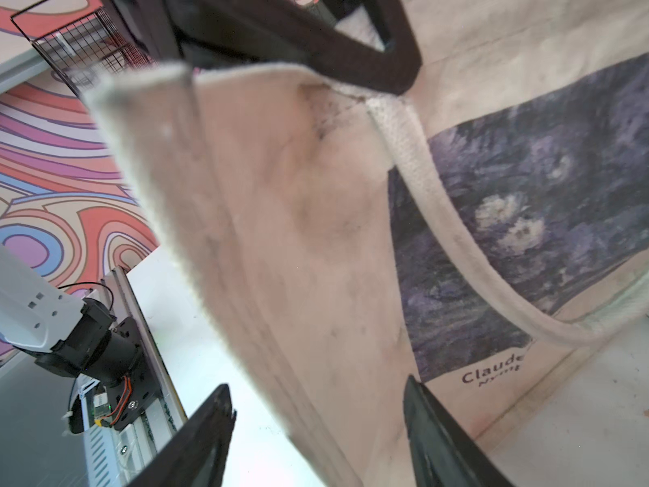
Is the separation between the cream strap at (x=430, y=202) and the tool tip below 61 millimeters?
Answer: No
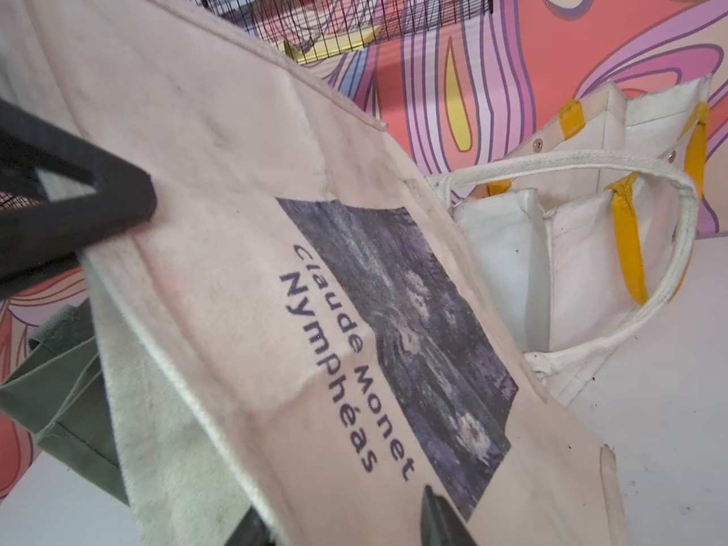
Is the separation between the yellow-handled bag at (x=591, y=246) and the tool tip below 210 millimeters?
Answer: No
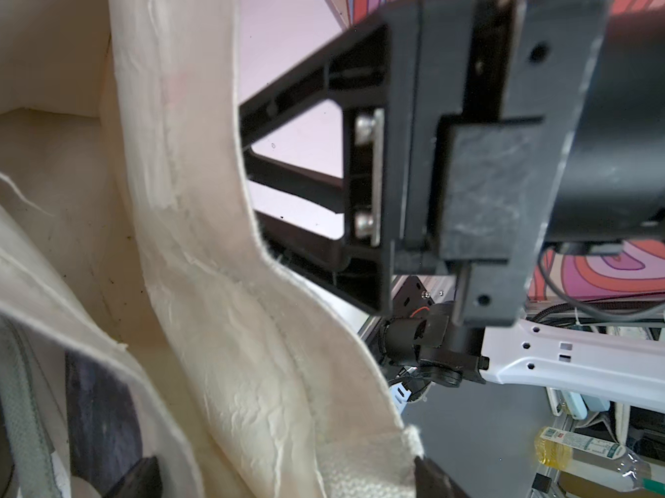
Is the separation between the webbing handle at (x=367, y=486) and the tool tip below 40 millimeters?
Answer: Yes
